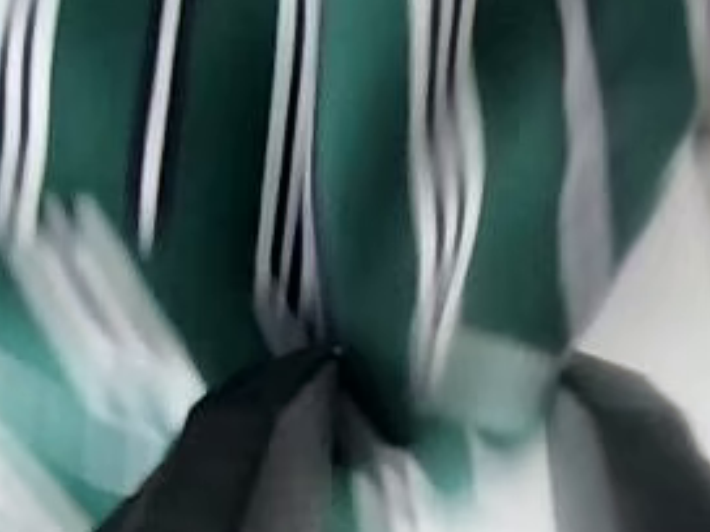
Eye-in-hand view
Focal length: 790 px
The spot at x=447, y=358 sits 8.5 cm from the camera.
Looking through the camera, the spot at x=442, y=32 is about 8.5 cm away.
The spot at x=565, y=288 has a depth from the camera of 8.5 cm.
The estimated depth of the spot at x=502, y=405 from the camera is 8.3 cm.
The distance of the spot at x=565, y=288 from the spot at x=413, y=89 is about 2.7 cm.
In this image, the depth of the spot at x=413, y=89 is roughly 8.6 cm.
The spot at x=194, y=45 has a depth from the camera of 10.3 cm.
